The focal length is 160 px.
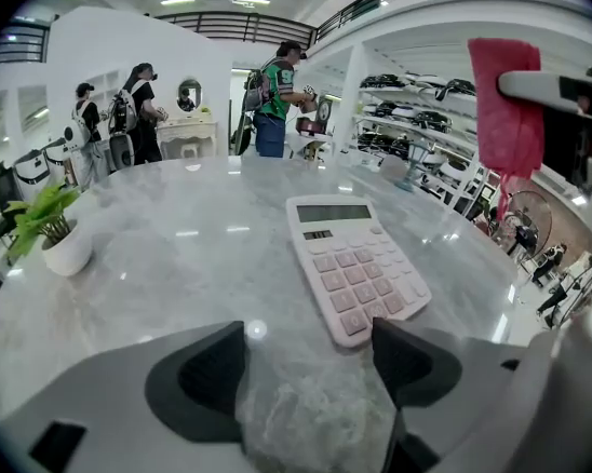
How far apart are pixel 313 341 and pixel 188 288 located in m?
0.106

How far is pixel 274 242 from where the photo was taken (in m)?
0.178

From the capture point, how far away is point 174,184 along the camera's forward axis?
27.9 cm

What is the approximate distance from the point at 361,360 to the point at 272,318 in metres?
0.070

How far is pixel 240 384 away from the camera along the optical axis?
7.2 cm

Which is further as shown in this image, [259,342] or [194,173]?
[194,173]

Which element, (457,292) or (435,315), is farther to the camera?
(457,292)

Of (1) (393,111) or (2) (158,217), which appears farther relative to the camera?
(1) (393,111)

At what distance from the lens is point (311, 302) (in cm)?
12.4

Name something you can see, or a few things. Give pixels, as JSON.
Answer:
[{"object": "cloth", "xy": [506, 109]}]

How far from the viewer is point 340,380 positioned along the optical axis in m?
0.078

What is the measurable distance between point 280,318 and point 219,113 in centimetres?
340.4

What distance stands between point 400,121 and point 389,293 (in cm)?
218.5

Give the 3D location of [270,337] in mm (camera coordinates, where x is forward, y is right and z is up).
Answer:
(99, -18, -68)

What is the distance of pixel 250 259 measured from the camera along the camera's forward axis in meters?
0.153

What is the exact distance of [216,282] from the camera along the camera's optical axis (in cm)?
12.7

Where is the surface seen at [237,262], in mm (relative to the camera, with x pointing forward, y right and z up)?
(148, -55, -24)

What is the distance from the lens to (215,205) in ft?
0.746
